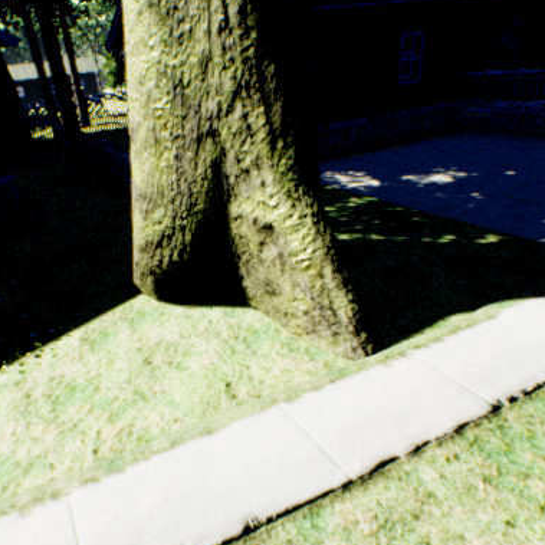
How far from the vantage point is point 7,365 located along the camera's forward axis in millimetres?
5884

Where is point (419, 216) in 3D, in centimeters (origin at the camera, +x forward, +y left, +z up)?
(1053, -309, 112)

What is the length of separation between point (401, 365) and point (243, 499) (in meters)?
2.52

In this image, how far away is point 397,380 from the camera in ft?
16.7

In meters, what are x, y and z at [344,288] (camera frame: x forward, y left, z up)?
(5.85, -0.86, -0.23)

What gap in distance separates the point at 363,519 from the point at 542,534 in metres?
1.25

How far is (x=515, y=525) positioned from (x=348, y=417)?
5.27ft

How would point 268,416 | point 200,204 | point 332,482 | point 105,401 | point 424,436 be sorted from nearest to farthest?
point 332,482 → point 424,436 → point 268,416 → point 105,401 → point 200,204

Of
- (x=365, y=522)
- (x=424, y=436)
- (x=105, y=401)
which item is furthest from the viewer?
(x=105, y=401)

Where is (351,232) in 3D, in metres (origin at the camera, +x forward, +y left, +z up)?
(9.90, -1.57, 0.76)

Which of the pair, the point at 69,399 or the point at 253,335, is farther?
the point at 253,335

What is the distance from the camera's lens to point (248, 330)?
21.2 feet

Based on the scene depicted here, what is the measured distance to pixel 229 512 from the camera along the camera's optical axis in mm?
3552

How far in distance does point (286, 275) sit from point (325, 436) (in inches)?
93.8

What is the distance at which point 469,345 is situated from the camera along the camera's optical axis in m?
5.66

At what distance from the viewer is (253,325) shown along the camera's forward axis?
6555 mm

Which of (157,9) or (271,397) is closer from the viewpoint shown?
(271,397)

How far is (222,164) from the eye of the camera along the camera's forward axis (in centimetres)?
642

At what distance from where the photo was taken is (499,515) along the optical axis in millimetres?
3496

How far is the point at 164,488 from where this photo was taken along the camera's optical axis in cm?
379

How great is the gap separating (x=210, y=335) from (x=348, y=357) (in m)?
1.93

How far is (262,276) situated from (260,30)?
3005mm

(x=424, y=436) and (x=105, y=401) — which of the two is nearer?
(x=424, y=436)
